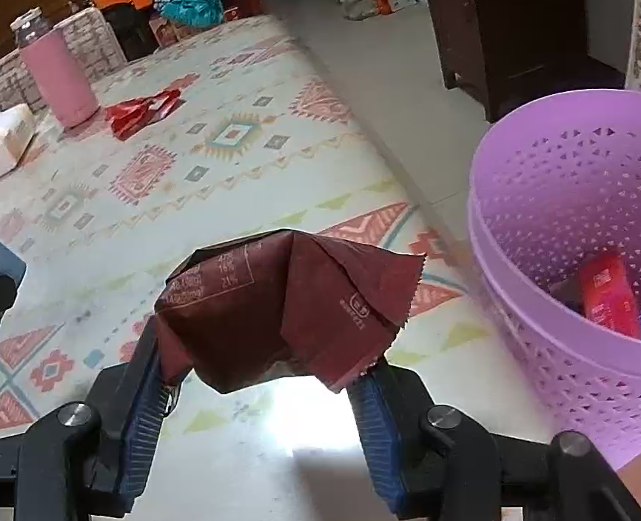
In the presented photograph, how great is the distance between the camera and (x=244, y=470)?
0.179 m

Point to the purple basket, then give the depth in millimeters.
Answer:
[633,232], 309 millimeters

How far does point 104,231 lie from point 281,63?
11.23 inches

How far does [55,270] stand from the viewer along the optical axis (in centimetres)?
32.3

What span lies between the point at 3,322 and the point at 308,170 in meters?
0.268

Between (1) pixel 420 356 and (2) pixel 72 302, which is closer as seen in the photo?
(1) pixel 420 356

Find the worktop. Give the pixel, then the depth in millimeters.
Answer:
(189, 173), 367 millimeters

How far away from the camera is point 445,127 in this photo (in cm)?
162.3

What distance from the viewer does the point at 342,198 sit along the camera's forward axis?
288 millimetres

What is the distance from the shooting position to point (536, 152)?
0.282m

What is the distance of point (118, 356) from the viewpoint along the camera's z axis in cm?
24.3

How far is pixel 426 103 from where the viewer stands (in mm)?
1783

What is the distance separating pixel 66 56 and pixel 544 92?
5.391 feet

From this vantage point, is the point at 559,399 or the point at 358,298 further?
the point at 559,399

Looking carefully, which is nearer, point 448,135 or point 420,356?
point 420,356

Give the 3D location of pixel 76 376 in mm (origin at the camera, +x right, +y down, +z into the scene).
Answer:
(-143, 74, 239)

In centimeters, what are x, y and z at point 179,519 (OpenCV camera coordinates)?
(-5.6, 11.4, 16.7)

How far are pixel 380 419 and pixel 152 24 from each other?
285.4 centimetres

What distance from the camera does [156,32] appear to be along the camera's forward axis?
2.348m

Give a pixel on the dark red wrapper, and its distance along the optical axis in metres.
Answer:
(289, 310), 0.098 metres
